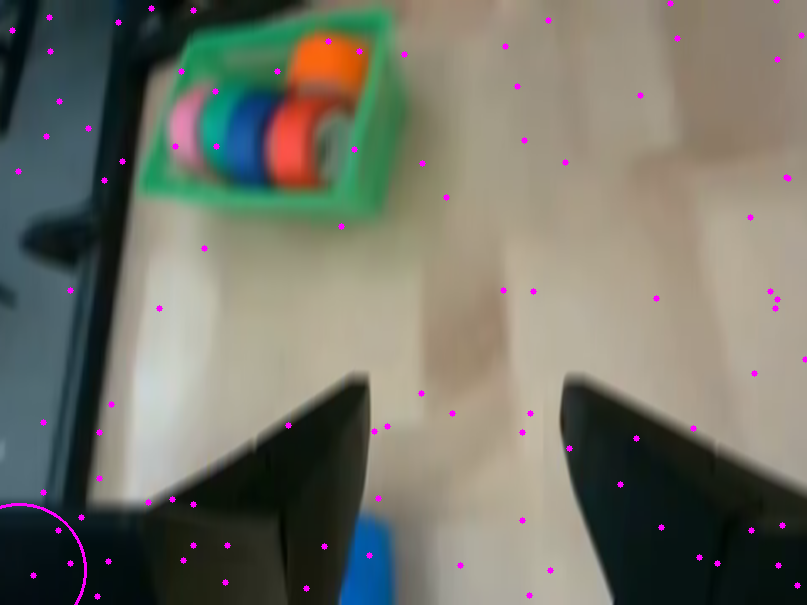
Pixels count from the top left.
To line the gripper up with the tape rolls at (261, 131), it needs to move 4 inches to the left.
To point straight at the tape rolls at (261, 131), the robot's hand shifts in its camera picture up.
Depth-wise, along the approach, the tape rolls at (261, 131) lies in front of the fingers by 8 inches.
